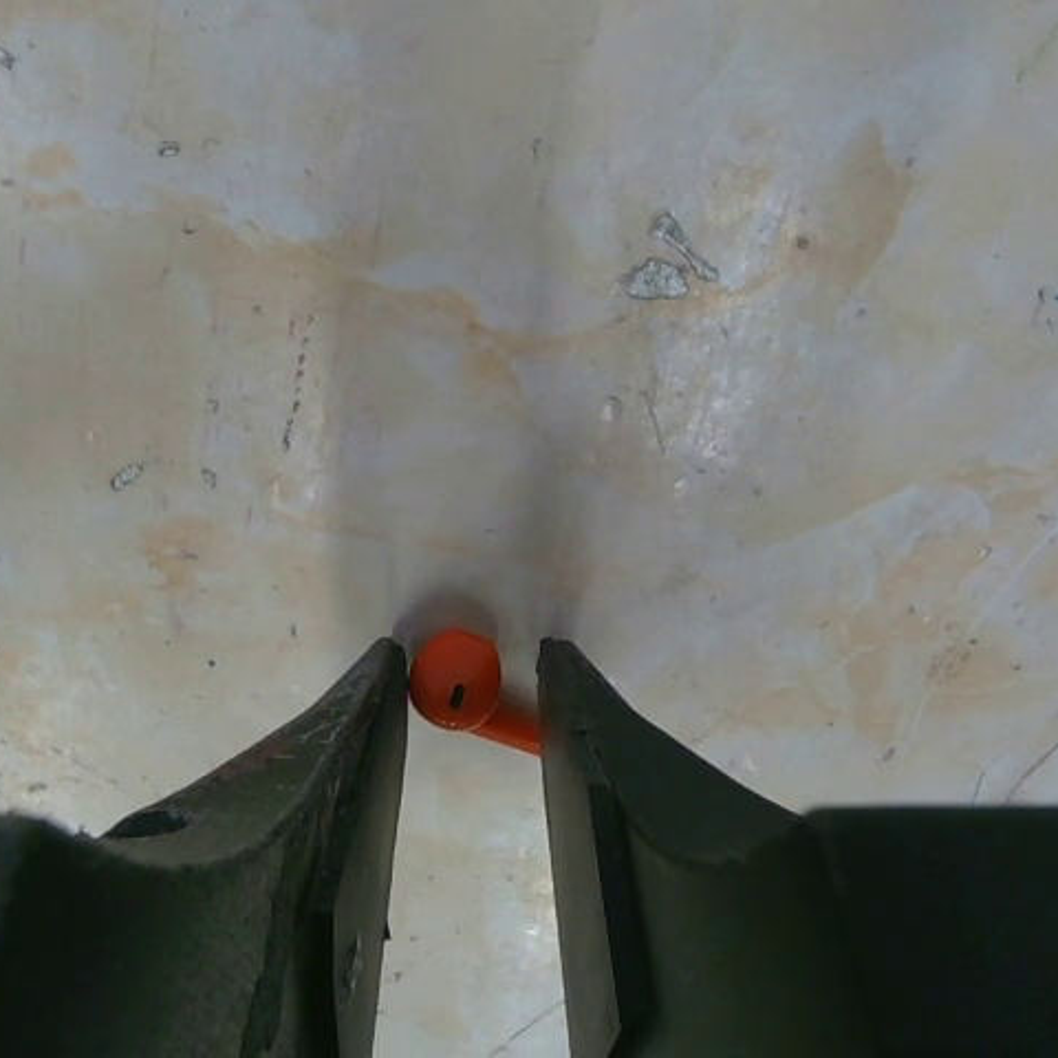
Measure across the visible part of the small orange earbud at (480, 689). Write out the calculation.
Physical size ≈ 1.5 cm
Edge pixels: (469, 730), (494, 645)
Size in pixels = √((494 - 469)² + (730 - 645)²) = 89 px
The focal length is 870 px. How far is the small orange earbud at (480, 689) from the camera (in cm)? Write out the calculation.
Distance from the camera = focal length × physical size / size in pixels = 870 × 1.5 / 89 = 14.7 cm
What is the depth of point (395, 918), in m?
0.182
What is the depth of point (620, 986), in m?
0.062
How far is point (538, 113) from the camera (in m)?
0.111
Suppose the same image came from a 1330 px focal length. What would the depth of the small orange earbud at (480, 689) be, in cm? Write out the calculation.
Distance from the camera = focal length × physical size / size in pixels = 1330 × 1.5 / 89 = 22.4 cm
